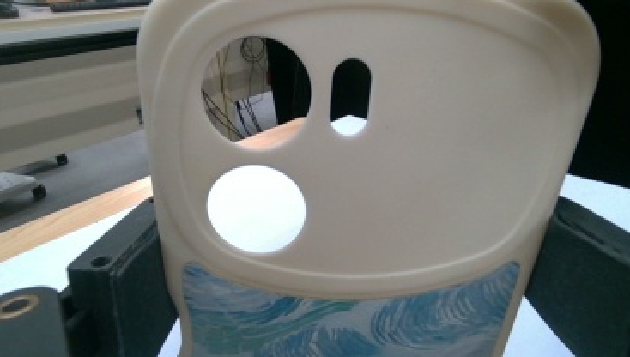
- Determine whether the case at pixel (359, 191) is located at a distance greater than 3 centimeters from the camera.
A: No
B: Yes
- B
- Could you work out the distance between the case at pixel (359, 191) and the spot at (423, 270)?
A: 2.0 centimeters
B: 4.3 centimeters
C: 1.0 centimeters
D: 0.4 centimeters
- A
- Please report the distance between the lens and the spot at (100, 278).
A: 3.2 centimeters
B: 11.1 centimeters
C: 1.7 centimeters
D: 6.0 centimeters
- D
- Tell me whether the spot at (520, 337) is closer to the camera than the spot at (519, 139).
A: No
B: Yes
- A
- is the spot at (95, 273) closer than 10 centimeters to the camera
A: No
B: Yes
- B
